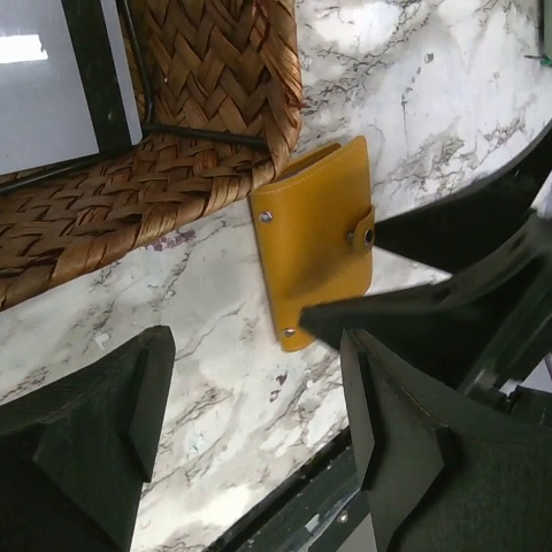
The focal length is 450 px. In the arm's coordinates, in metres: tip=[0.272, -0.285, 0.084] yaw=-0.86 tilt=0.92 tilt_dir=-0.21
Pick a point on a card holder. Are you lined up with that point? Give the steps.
Card holder: pixel (314, 215)
Spot straight below the gripper: (145, 285)
Offset right in the image: about 0.089 m
Offset up in the image: about 0.019 m
Image right, in the arm's axes = (cos(yaw), sin(yaw)) = (cos(-0.86), sin(-0.86)) = (0.652, -0.758)
Image up, in the arm's axes = (-sin(yaw), cos(yaw)) = (0.758, 0.652)
Move = offset right * image right + offset up * image up = 0.089 * (0.652, -0.758) + 0.019 * (0.758, 0.652) = (0.072, -0.055) m
Goal = tip + move = (0.272, -0.285) + (0.072, -0.055) = (0.344, -0.340) m
Length of the move = sqrt(0.072^2 + (-0.055)^2) = 0.091 m
Lined up (within 0.02 m)? 0.091 >= 0.02, so no
